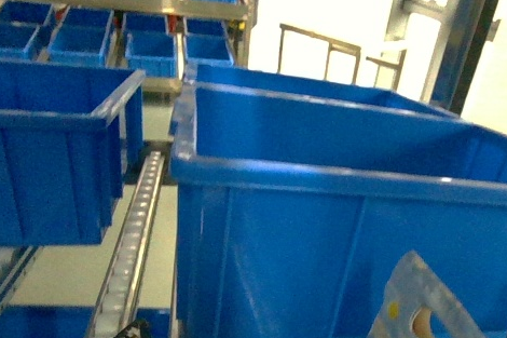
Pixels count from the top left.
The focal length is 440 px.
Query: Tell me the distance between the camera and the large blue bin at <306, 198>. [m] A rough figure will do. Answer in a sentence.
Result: The large blue bin at <306, 198> appears at a camera distance of 0.31 m.
